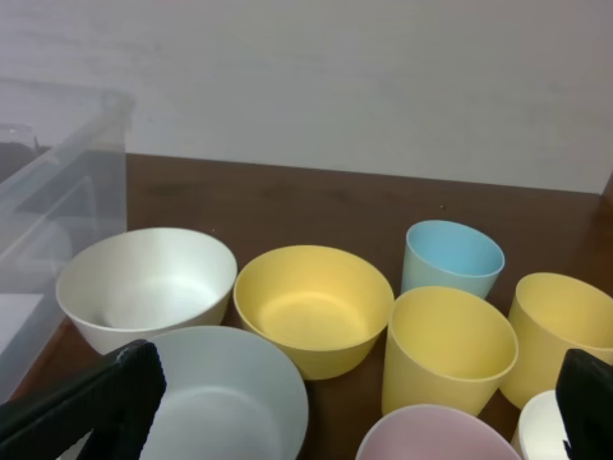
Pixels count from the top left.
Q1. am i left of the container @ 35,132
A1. nope

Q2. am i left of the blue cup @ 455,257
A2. yep

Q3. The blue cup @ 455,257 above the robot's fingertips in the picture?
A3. yep

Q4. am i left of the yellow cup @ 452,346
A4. yep

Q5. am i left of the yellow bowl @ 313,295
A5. nope

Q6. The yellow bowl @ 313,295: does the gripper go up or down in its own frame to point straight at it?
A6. down

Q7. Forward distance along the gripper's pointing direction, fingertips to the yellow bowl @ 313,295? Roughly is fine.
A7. 9 inches

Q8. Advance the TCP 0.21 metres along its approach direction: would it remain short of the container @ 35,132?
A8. yep

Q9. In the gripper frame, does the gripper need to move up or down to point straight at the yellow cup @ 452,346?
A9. down

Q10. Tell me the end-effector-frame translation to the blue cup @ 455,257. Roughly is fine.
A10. 3 inches to the right; 4 inches down; 9 inches forward

